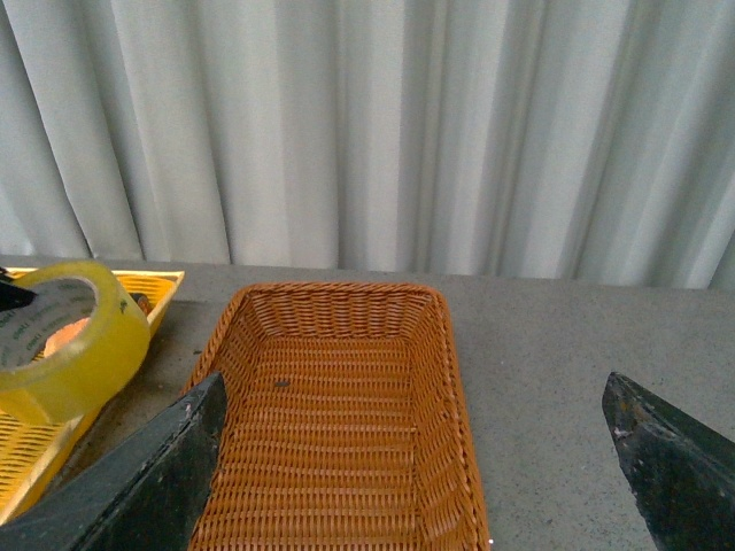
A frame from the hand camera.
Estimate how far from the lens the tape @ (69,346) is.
Looks like 31.2 cm.
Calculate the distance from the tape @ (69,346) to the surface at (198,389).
Best guess: 28.3 cm.
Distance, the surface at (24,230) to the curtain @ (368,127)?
Roughly 55.5 cm.
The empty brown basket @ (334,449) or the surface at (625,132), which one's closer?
The empty brown basket @ (334,449) sits closer.
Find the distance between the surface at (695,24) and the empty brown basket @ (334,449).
Best guess: 61.1 cm.
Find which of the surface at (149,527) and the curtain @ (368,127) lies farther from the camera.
I'd go with the curtain @ (368,127).
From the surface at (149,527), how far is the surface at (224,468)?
Just about 34.1 cm.
